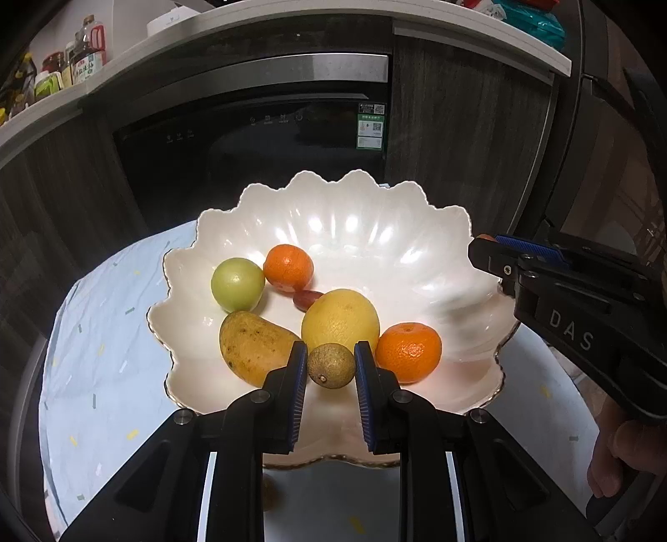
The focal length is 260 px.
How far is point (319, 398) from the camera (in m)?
0.168
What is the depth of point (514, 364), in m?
0.179
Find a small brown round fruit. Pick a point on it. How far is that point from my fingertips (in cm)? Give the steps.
Where the fingertips would meet: pixel (329, 350), depth ≈ 13.1 cm
Small brown round fruit: pixel (330, 366), depth ≈ 10.2 cm
Forward = object depth - fingertip depth = 10.2 - 13.1 = -2.9 cm
Right of the fingertips ≈ 0.1 cm
Down from the fingertips ≈ -0.1 cm
Total distance = √(forward² + right² + down²) = √((-2.9)² + 0.1² + (-0.1)²) = 2.9 cm
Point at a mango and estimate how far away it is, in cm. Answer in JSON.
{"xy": [254, 346], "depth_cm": 16.0}
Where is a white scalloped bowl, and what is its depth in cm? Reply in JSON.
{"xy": [354, 234], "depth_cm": 27.7}
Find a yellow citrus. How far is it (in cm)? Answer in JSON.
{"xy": [340, 319], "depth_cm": 15.3}
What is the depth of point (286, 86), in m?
0.317
